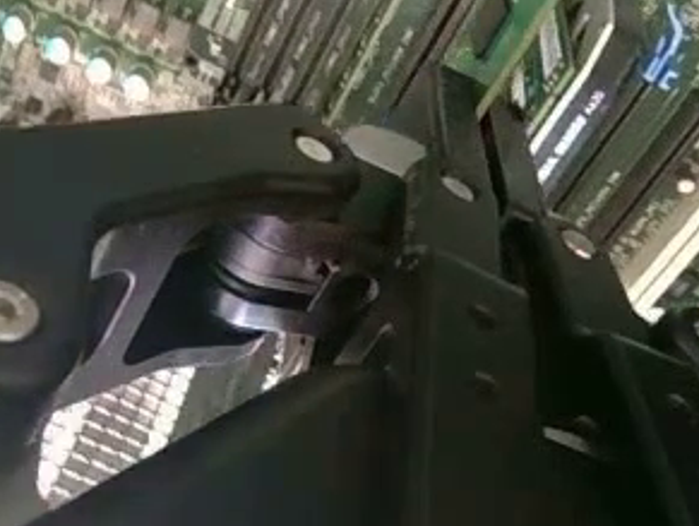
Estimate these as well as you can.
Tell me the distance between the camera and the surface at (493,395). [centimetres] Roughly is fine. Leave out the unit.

9

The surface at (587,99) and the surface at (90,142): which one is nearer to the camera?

surface at (90,142)

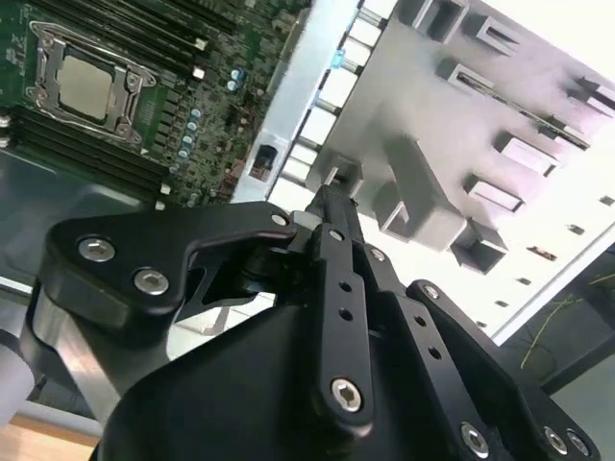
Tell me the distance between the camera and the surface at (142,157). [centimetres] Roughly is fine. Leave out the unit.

36

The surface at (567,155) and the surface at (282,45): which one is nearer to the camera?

surface at (282,45)

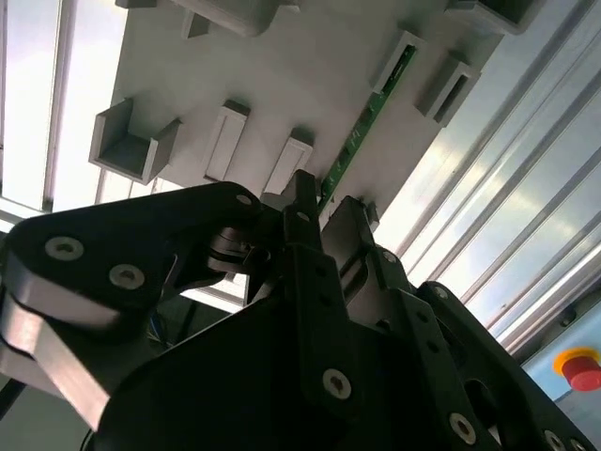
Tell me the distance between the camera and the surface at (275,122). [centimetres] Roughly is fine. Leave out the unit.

25

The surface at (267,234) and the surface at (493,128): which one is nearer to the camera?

surface at (267,234)

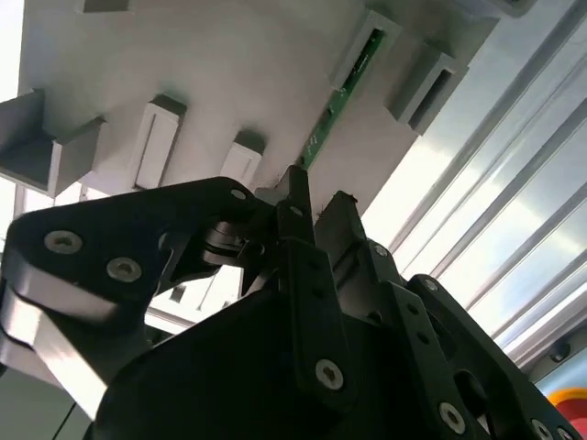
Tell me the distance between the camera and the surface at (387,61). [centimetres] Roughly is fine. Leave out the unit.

18

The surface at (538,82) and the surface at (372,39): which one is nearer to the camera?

surface at (372,39)

